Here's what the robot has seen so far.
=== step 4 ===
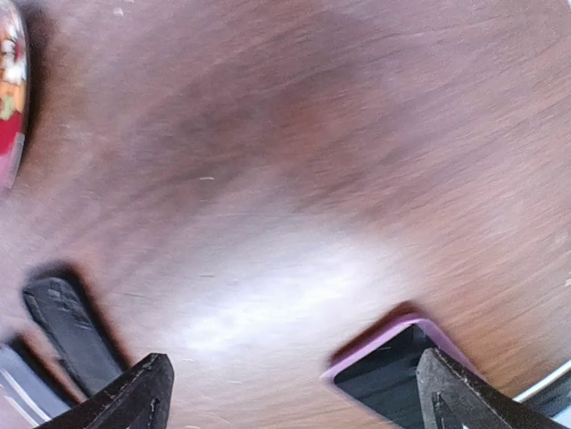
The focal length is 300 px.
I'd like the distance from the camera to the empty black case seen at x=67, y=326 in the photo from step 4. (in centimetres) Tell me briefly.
17.6 cm, roughly.
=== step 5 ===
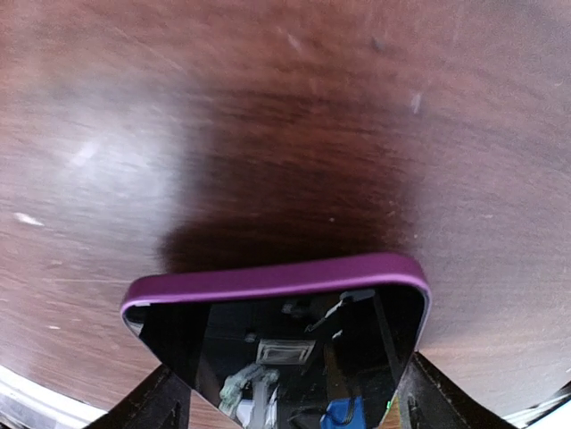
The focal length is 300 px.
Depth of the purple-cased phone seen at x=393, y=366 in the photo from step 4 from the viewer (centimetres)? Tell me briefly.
About 16.3 cm from the camera.
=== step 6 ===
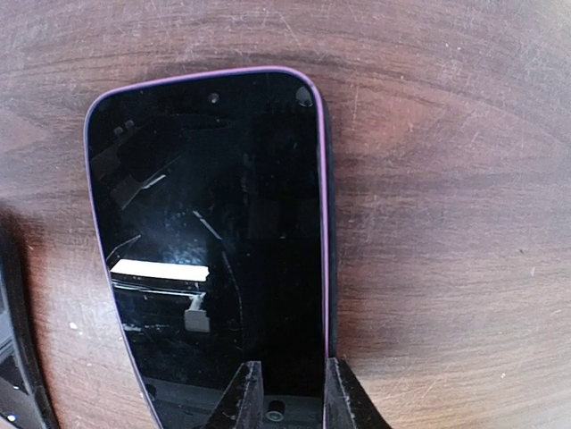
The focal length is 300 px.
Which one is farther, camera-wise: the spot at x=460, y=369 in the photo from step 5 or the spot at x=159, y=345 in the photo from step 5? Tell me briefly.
Farther: the spot at x=460, y=369 in the photo from step 5
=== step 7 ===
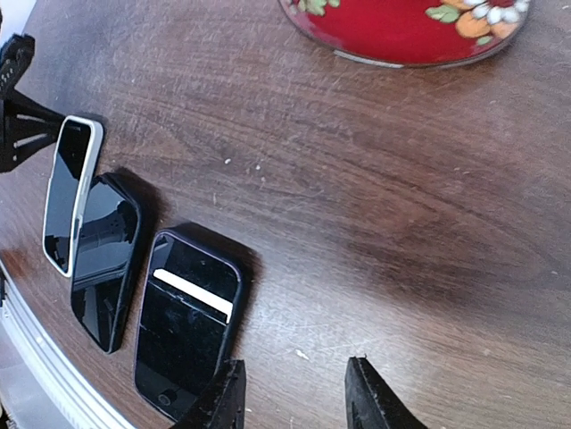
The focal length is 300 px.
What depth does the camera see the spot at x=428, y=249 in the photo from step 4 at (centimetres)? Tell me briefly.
Close to 14.8 cm.
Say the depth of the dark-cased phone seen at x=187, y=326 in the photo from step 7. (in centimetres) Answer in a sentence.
Its depth is about 18.0 cm.
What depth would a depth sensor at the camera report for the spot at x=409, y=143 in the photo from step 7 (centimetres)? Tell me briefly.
Approximately 14.6 cm.
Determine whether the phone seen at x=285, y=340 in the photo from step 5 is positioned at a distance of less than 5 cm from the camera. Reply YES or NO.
NO
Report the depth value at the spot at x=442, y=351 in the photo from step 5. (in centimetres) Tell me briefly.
Roughly 10.2 cm from the viewpoint.
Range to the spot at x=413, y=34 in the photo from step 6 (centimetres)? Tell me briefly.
About 8.8 cm from the camera.
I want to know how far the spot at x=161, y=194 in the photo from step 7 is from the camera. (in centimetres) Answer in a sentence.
The camera is 20.2 cm from the spot at x=161, y=194 in the photo from step 7.
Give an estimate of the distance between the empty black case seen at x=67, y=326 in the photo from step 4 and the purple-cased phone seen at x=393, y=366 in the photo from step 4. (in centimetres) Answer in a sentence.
The distance is about 23.4 cm.
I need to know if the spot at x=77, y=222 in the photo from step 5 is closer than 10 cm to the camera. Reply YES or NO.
YES
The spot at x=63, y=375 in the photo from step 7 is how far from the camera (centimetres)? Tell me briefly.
About 27.0 cm from the camera.
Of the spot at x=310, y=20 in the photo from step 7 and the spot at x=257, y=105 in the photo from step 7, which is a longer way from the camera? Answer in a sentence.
The farther one is the spot at x=257, y=105 in the photo from step 7.
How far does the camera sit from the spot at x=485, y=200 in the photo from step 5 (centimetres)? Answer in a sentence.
The depth is 6.3 cm.
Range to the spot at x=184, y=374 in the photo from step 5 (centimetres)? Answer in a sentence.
It's about 7.5 cm away.
